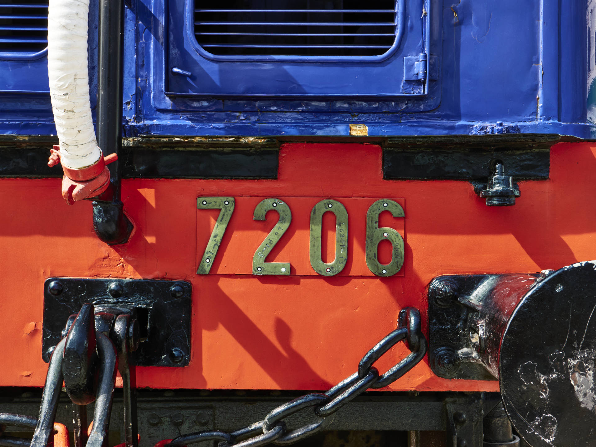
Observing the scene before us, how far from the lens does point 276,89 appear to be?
1.30m

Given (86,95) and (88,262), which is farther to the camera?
(88,262)

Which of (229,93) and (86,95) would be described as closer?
(86,95)

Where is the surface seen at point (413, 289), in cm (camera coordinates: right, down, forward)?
(35, 20, 131)

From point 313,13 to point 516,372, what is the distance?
120 cm

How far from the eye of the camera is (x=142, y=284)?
1301mm

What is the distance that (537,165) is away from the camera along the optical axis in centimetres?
132

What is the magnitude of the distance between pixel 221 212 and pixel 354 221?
15.8 inches

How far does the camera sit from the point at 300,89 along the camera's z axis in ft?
4.28

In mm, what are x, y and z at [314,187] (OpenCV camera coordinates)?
(52, -108, 1324)

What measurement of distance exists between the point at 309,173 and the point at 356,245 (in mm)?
264

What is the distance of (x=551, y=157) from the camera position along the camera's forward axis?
1329 mm

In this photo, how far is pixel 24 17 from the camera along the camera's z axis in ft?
4.31

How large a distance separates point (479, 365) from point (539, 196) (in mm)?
540

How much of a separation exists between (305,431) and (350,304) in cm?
38

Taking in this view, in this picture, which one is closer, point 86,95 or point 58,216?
point 86,95

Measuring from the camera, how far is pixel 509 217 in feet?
4.32

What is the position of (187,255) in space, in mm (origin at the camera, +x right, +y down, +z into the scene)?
(-334, 95, 1313)

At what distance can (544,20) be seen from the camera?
1284 mm

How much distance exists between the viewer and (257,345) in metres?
1.31

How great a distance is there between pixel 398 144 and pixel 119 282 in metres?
0.93
